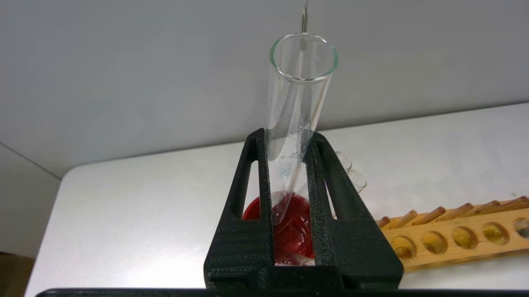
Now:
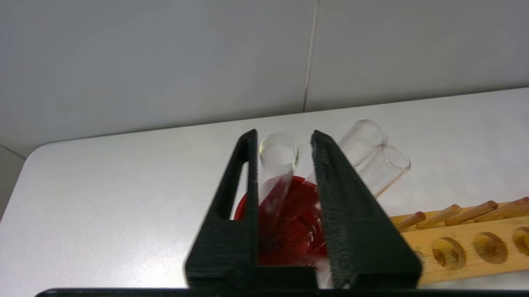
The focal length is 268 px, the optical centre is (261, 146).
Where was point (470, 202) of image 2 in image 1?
[435, 208]
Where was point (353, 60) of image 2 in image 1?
[335, 92]
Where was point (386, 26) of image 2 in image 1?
[359, 66]
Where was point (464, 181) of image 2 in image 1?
[430, 190]
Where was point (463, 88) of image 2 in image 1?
[432, 110]
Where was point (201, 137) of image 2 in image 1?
[210, 157]
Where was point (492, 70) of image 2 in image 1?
[453, 95]
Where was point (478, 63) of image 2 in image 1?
[440, 90]
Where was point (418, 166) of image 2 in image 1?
[392, 178]
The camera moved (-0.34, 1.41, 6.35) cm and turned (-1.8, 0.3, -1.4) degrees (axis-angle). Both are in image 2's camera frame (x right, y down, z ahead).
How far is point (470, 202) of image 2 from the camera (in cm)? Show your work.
Match in image 1: (435, 208)
Lens distortion: small
Without the rotation = (435, 208) rotated by (1.8, -0.3, 1.4) degrees = (430, 203)
Shift in x = 430 − 470 = -40 px
Pixels from centre = 430 − 261 = 169 px
Depth = (focal length × move right − pixels from centre × move ahead) ÷ shift = (268 × (-0.34) − 169 × 6.35) ÷ (-40) = (-91.12 − 1073.15) ÷ (-40) = -1164.27 ÷ (-40) = 29.1 cm
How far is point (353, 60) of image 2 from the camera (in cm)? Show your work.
Match in image 1: (335, 92)
Lens distortion: small
Without the rotation = (335, 92) rotated by (1.8, -0.3, 1.4) degrees = (335, 85)
Shift in y = 85 − 60 = 25 px
Pixels from centre = 85 − 146 = -61 px
Depth = (focal length × move down − pixels from centre × move ahead) ÷ shift = (268 × 1.41 − (-61) × 6.35) ÷ 25 = (377.88 − (-387.35)) ÷ 25 = 765.23 ÷ 25 = 30.6 cm
